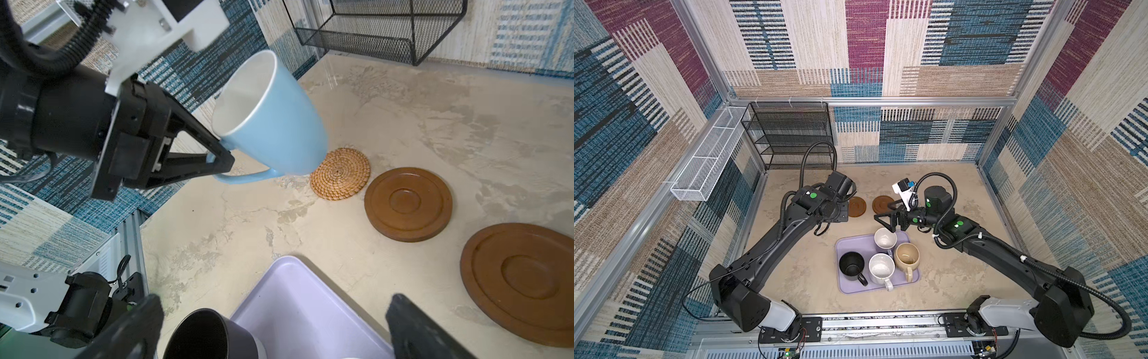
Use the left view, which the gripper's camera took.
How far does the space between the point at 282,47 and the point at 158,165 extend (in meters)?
0.633

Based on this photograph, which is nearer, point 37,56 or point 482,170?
point 37,56

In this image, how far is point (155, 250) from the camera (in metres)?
0.520

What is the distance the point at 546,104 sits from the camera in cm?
34.6

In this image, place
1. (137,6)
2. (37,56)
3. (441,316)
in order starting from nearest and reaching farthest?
(37,56), (137,6), (441,316)

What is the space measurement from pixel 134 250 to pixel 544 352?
0.688 metres

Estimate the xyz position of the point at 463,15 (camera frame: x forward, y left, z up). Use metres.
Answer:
(0.394, -0.288, 0.252)

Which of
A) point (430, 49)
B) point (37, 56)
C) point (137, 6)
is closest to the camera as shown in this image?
point (37, 56)

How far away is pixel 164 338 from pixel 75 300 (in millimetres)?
147

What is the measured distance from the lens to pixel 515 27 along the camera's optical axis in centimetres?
38.3

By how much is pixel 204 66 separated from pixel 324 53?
1.239 ft

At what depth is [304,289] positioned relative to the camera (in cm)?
33.4

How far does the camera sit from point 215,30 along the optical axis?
6.23 inches

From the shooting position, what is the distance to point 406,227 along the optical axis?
0.318m

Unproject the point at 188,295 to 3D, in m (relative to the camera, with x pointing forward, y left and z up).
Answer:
(0.414, 0.180, -0.196)

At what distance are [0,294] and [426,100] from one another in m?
0.685

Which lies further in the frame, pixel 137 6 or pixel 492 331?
pixel 492 331

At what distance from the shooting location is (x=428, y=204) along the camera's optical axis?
32.4 cm

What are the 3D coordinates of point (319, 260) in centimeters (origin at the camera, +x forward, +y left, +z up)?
(35.3, -4.7, -11.3)

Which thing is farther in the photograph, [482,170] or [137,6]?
[482,170]

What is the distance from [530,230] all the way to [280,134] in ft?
0.944

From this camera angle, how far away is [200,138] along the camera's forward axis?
19.1 cm

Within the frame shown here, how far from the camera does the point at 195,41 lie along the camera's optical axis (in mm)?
155
